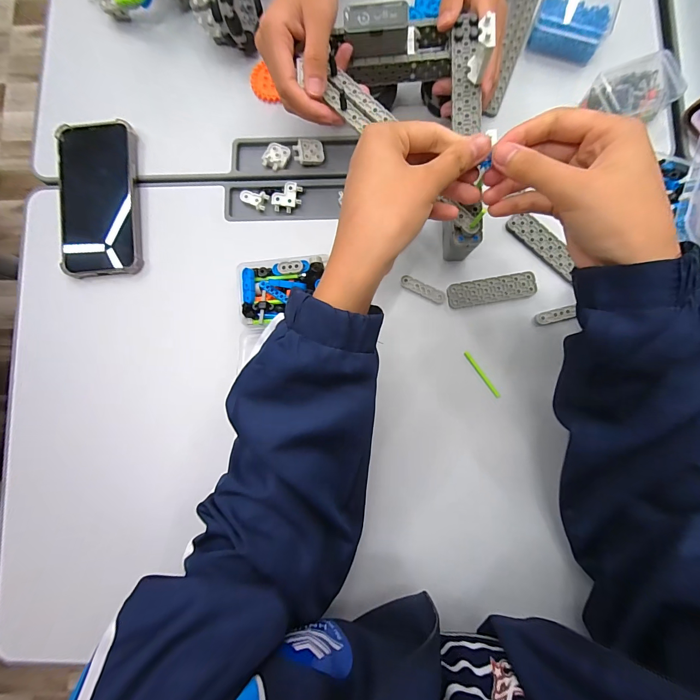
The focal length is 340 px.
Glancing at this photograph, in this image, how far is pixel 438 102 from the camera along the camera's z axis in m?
0.352

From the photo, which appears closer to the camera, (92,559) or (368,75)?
(368,75)

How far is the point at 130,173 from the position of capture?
362mm

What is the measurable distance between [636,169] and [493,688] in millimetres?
320

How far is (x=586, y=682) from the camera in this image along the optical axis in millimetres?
179

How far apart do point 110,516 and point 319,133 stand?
0.560 metres

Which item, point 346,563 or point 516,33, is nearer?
point 346,563

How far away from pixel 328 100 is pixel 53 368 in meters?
0.414

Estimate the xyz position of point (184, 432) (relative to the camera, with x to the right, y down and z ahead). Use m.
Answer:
(-0.276, 0.138, 0.568)

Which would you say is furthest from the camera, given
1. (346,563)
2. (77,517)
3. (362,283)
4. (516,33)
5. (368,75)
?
(77,517)

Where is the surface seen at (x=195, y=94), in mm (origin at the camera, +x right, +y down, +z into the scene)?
(-173, -286, 381)

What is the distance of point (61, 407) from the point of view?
1.336ft

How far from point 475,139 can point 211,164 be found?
279mm

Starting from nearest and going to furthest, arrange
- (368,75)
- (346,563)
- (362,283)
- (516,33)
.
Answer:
(362,283) < (346,563) < (368,75) < (516,33)

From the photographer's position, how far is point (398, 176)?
207mm

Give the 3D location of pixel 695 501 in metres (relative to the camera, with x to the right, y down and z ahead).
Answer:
(0.236, 0.104, 0.232)

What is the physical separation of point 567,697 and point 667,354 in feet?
0.650

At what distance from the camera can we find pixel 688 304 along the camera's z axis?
196mm

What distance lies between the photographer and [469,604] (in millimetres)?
318

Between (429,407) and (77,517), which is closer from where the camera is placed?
(429,407)

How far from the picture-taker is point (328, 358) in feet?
0.713

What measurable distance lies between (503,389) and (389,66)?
0.327m

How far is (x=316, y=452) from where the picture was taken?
9.57 inches
